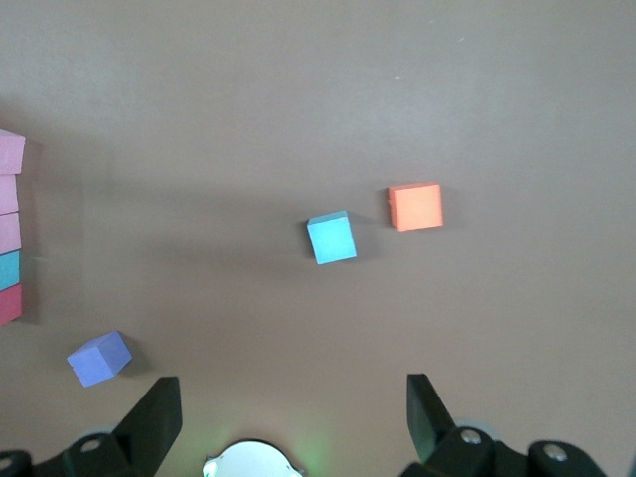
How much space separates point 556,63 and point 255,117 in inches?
17.18

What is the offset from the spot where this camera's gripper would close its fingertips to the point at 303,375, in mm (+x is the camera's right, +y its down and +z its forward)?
(-19, 177, 508)

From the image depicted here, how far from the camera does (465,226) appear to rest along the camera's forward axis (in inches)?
23.55

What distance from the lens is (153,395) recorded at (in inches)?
5.17

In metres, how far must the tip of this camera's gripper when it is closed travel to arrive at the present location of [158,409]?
0.056

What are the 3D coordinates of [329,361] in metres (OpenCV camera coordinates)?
(0.016, 0.209, 0.664)

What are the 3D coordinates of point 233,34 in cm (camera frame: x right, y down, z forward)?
(-12.6, -29.6, 54.9)

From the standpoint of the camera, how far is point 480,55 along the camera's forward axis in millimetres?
541

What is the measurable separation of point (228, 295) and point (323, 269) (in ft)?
0.547

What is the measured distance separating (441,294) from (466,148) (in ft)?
0.764

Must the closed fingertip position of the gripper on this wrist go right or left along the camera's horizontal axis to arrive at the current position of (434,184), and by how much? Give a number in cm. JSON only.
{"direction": "right", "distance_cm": 17.2}

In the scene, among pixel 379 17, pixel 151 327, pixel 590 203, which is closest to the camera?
pixel 379 17

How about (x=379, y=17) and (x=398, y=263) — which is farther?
(x=398, y=263)

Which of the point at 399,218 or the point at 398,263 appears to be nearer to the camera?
the point at 399,218

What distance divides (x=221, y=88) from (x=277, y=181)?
0.159 m

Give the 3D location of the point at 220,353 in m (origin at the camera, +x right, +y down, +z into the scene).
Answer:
(-0.175, 0.198, 0.670)

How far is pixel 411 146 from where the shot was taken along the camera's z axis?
1.884 ft

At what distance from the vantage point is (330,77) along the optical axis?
0.557 metres

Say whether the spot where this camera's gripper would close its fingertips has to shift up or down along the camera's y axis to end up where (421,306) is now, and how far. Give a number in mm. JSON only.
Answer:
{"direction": "down", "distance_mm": 50}

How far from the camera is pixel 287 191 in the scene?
1.964ft

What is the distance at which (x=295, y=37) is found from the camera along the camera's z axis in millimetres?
546

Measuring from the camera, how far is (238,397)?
0.689m

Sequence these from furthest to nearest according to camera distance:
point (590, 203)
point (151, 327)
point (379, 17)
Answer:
point (151, 327)
point (590, 203)
point (379, 17)

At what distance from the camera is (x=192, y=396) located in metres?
0.692

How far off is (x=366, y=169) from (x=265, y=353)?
354 mm

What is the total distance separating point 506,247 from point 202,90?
1.723ft
